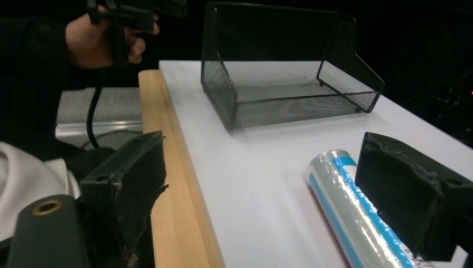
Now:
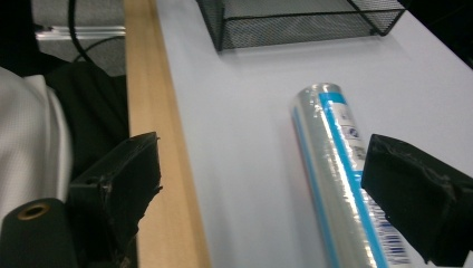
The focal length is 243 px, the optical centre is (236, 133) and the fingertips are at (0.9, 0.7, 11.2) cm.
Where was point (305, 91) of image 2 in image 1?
[317, 158]
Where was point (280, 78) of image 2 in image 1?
[288, 152]
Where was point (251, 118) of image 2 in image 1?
[269, 189]
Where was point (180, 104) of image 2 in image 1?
[199, 178]
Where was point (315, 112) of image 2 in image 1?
[331, 175]
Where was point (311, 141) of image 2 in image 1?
[334, 203]
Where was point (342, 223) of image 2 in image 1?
out of view
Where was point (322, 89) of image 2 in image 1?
[333, 155]
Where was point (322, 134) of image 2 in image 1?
[343, 195]
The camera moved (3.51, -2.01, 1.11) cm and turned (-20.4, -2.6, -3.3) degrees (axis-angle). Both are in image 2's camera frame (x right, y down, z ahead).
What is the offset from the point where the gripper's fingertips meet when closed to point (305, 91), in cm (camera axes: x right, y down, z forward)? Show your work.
In image 1: (317, 158)
Lens distortion: small
Without the rotation = (317, 158) rotated by (20.4, 2.6, 3.3) degrees = (333, 75)
Disparity in x = 333 − 305 = 28 px
Pixels from centre = 333 − 236 = 97 px
Depth = (focal length × move right − pixels from centre × move ahead) / disparity = (243 × 3.51 − 97 × 1.11) / 28 = (852.93 − 107.67) / 28 = 745.26 / 28 = 26.6 cm
Right of the camera = (x − centre x) × depth / focal length = (305 − 236) × 26.6 / 243 = 7.6 cm
Down from the camera = (y − centre y) × depth / focal length = (91 − 133) × 26.6 / 243 = -4.6 cm
Offset = (right, down, depth) − fingertips = (7.6, -4.6, 26.6) − (0.9, 0.7, 11.2) = (6.7, -5.3, 15.4) cm
Between the fingers? no
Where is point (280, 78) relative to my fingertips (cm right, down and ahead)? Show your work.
In image 1: (288, 152)
Lens distortion: small
Without the rotation = (288, 152) rotated by (20.4, 2.6, 3.3) degrees = (303, 67)
Disparity in x = 303 − 280 = 23 px
Pixels from centre = 303 − 236 = 67 px
Depth = (focal length × move right − pixels from centre × move ahead) / disparity = (243 × 3.51 − 67 × 1.11) / 23 = (852.93 − 74.37) / 23 = 778.56 / 23 = 33.9 cm
Right of the camera = (x − centre x) × depth / focal length = (280 − 236) × 33.9 / 243 = 6.1 cm
Down from the camera = (y − centre y) × depth / focal length = (78 − 133) × 33.9 / 243 = -7.7 cm
Offset = (right, down, depth) − fingertips = (6.1, -7.7, 33.9) − (0.9, 0.7, 11.2) = (5.2, -8.4, 22.7) cm
Between the fingers? no
